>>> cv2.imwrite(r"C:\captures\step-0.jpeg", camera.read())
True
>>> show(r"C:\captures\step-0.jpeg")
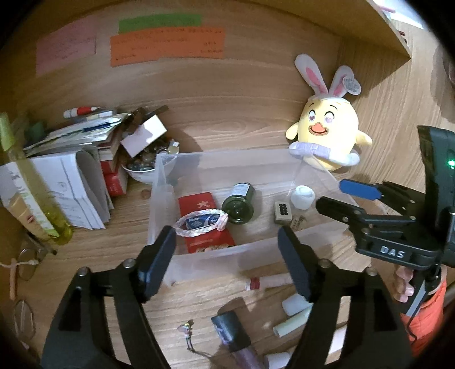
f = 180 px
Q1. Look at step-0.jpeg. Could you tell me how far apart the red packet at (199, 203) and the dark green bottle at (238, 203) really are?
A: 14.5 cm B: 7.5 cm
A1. B

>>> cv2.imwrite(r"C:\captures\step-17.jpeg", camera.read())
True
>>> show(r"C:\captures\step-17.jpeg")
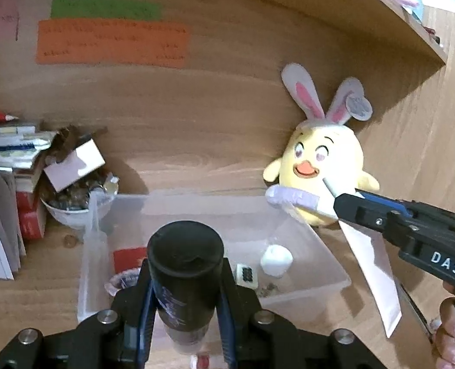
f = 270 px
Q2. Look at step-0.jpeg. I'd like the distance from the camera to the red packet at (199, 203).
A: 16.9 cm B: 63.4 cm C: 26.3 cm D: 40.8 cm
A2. C

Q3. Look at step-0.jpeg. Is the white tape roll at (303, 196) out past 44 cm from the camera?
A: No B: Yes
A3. A

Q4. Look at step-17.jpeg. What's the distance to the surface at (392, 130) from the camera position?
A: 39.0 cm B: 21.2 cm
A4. A

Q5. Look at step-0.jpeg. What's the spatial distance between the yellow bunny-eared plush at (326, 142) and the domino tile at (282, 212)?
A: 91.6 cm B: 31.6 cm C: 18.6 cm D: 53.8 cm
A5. C

